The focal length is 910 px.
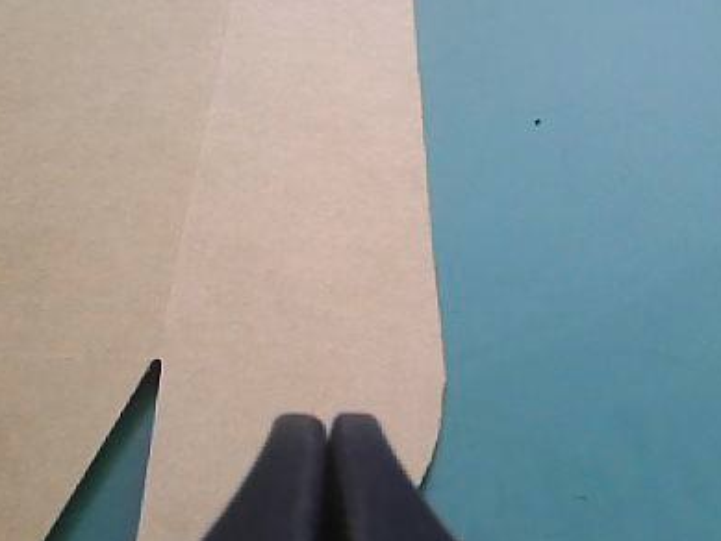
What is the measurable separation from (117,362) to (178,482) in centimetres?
5.6

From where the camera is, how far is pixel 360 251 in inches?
14.57

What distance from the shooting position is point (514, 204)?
1.312 feet

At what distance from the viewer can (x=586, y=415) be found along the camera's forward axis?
32.3 centimetres

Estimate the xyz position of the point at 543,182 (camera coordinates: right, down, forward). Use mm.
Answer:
(81, -39, 411)

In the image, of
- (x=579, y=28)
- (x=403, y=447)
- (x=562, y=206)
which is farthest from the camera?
(x=579, y=28)

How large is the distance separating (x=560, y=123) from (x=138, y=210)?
204 millimetres

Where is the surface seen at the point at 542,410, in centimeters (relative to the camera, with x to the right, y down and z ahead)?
(6.3, 4.8, 32.4)

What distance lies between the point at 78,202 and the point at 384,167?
13.4cm

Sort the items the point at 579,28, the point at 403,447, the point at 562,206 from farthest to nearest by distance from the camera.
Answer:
the point at 579,28, the point at 562,206, the point at 403,447

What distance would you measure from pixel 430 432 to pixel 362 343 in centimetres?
4.2

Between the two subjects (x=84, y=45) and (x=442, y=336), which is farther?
(x=84, y=45)

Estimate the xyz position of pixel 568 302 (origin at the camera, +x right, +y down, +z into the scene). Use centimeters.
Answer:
(8.0, 1.2, 36.1)

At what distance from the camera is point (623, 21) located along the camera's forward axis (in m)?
0.514

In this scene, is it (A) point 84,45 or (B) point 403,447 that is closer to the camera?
(B) point 403,447

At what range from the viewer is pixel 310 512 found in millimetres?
93

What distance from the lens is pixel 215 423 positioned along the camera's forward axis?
30.5cm

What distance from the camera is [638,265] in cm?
37.8

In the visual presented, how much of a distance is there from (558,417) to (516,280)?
0.215 feet

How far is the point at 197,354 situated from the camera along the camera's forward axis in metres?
0.326

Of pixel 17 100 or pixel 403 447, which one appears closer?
pixel 403 447

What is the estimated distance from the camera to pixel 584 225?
393mm

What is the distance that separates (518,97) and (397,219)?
0.376 feet
